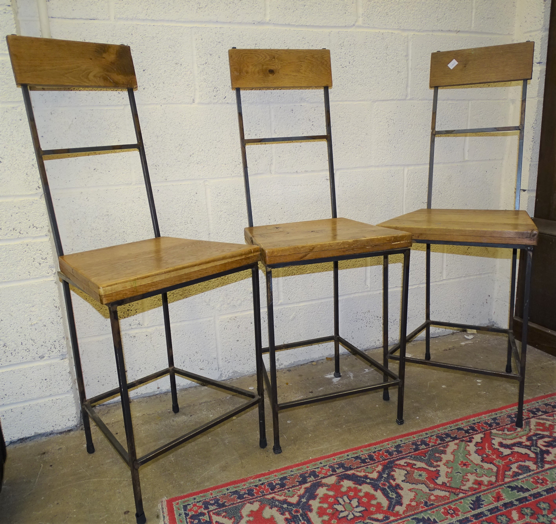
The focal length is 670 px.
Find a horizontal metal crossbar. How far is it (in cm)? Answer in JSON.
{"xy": [337, 258], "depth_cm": 159.1}
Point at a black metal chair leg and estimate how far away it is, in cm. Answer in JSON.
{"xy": [273, 359], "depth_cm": 161.8}
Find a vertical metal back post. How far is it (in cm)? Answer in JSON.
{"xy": [60, 253], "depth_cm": 161.2}
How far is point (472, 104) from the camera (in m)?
2.168
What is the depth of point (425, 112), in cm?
212.7
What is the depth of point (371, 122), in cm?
206.6
